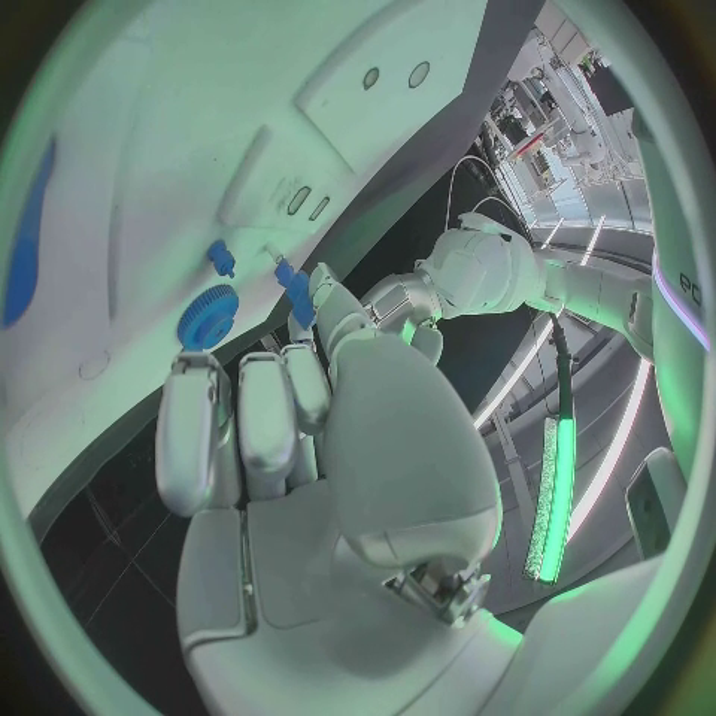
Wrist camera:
| point (381, 166) z-depth | 20cm |
| blue gear pixel | (208, 316) |
| point (218, 246) vs point (509, 506) nearer | Point (218, 246) |
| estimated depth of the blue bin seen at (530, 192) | No blue bin visible |
